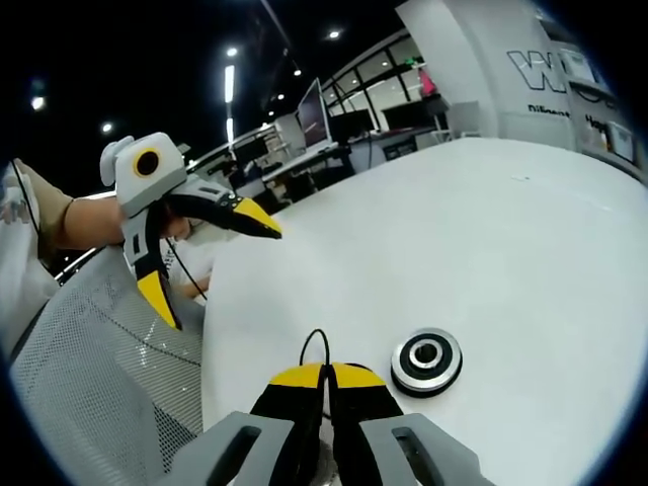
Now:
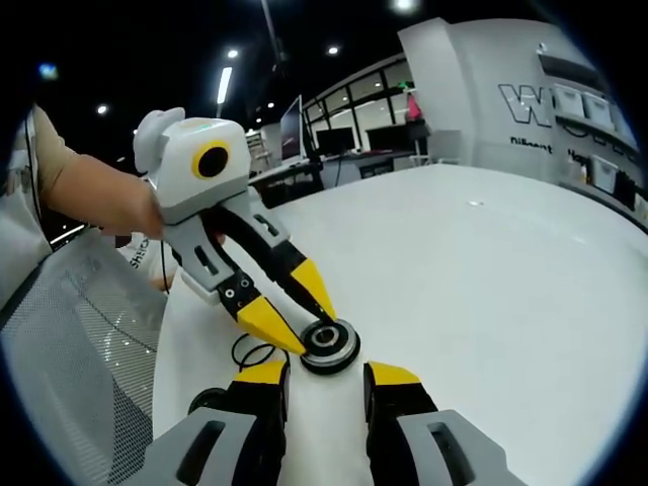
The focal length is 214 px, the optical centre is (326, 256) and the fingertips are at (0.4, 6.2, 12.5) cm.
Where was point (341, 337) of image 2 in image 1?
[445, 355]
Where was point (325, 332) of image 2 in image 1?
[424, 348]
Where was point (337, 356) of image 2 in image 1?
[441, 380]
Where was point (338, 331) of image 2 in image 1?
[441, 346]
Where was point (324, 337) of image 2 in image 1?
[423, 355]
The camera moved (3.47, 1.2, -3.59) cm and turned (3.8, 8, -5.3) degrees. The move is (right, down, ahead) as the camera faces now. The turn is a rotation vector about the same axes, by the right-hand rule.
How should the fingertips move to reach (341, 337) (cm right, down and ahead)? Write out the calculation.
Match in image 1: (445, 355)
Lens distortion: too large to triangulate
Estimated depth ≈ 13.6 cm
Right of the camera ≈ 1.0 cm
Down from the camera ≈ 5.5 cm
From the fingertips = (right, down, depth) - fingertips = (1.0, 5.5, 13.6) - (0.4, 6.2, 12.5) = (0.6, -0.7, 1.1) cm
Would closing now pinch that exact spot? maybe
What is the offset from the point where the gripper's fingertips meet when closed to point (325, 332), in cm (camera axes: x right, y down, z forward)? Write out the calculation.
Match in image 1: (424, 348)
Lens distortion: too large to triangulate
Estimated depth ≈ 14.3 cm
Right of the camera ≈ -0.1 cm
Down from the camera ≈ 5.3 cm
From the fingertips = (right, down, depth) - fingertips = (-0.1, 5.3, 14.3) - (0.4, 6.2, 12.5) = (-0.5, -0.9, 1.8) cm
Would closing now pinch that exact spot? no
